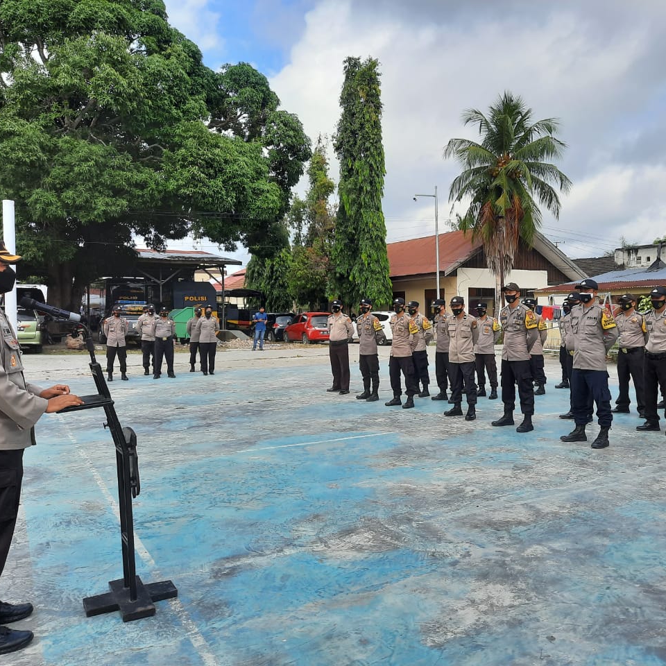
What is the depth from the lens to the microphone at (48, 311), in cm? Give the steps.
Opposite edges: (20, 300), (83, 322)
Actual span parallel to the image plane ≈ 33.7 cm
Span in the image = sqrt((83 - 20)^2 + (322 - 300)^2) = 67 px
Focal length ≈ 630 px
Distance = focal length * actual span / span in the image = 630 * 33.7 / 67 = 316.9 cm
